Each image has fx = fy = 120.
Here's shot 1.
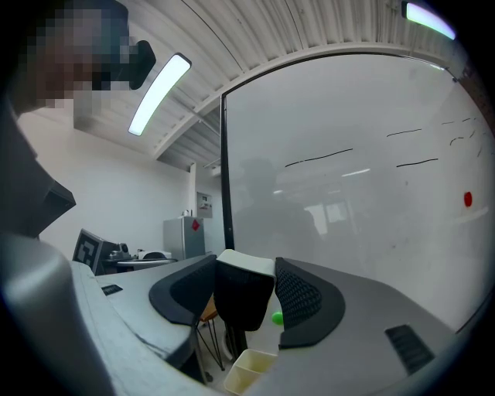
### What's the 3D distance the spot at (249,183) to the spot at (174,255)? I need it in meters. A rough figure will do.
approx. 2.6 m

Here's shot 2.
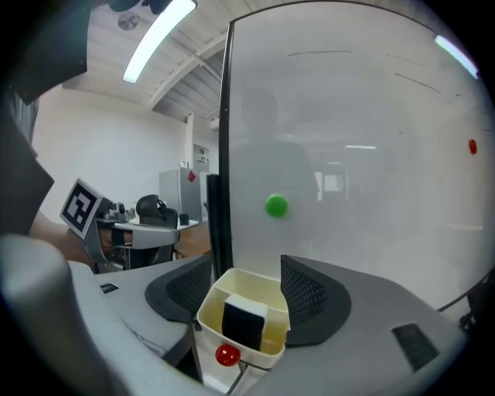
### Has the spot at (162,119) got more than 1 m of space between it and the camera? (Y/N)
Y

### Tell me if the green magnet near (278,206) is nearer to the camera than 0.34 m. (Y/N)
Y

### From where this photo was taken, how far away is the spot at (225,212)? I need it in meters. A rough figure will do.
approx. 0.2 m

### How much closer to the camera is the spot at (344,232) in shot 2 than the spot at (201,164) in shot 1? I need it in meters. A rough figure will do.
3.4 m

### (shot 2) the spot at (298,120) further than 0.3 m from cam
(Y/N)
N

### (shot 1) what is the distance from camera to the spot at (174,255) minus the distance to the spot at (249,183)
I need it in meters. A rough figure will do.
approx. 1.7 m

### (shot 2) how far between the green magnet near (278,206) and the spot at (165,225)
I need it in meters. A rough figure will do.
approx. 1.0 m

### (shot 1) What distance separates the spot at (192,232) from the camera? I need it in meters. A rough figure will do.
approx. 2.2 m

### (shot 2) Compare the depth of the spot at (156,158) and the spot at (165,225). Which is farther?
the spot at (156,158)

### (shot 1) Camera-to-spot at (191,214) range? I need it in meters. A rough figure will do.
approx. 2.8 m

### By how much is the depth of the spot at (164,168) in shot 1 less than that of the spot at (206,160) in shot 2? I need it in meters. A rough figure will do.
0.6 m

